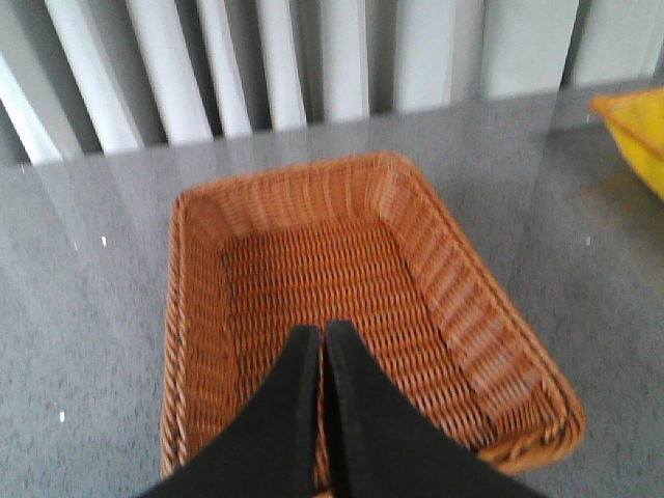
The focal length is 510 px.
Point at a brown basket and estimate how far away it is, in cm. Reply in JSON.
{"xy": [347, 238], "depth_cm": 50.5}
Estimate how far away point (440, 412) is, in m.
0.359
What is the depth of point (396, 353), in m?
0.400
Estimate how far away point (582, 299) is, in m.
0.451
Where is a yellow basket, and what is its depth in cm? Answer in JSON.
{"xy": [633, 114], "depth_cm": 59.1}
